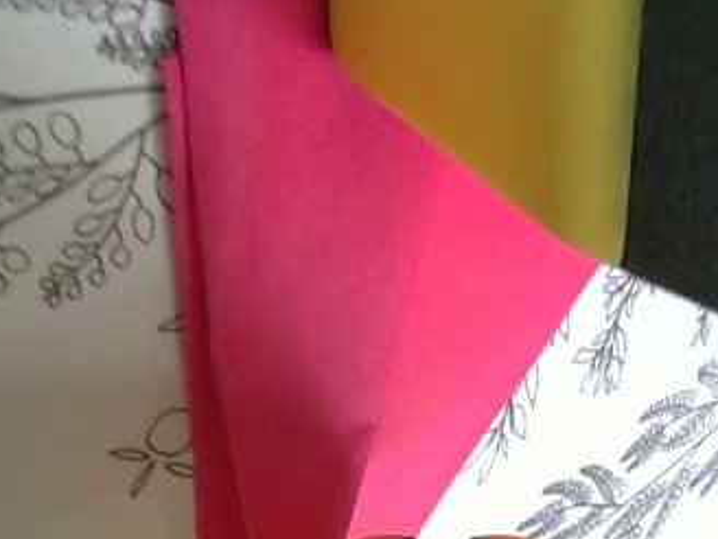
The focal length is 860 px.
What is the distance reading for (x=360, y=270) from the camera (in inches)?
3.91

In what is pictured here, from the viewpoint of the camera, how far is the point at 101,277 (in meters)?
0.082

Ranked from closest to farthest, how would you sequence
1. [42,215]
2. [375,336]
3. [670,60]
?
[670,60] < [42,215] < [375,336]

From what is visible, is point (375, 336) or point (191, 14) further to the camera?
point (375, 336)

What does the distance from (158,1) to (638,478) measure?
122mm

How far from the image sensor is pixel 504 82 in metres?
0.066

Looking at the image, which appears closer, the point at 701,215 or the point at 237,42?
the point at 701,215

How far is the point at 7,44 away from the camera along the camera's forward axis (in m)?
0.071

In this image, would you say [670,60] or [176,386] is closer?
[670,60]

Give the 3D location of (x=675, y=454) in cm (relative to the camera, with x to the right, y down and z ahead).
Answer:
(6.2, 3.6, 16.2)

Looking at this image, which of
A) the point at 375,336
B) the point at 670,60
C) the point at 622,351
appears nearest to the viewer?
the point at 670,60

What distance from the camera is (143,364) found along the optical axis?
8.7 cm

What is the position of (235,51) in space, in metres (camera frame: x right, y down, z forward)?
(-0.012, -0.021, 0.082)

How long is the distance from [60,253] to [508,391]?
69 millimetres

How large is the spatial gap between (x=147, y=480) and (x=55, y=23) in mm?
47

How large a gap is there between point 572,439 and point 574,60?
9.2cm

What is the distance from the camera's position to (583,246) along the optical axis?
64 mm

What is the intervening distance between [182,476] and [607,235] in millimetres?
55

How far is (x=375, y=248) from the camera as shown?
0.327 ft

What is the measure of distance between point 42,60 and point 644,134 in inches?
1.95

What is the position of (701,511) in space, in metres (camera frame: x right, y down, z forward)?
(0.073, 0.052, 0.177)

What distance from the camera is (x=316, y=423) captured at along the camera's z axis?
102 mm

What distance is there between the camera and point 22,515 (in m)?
0.084
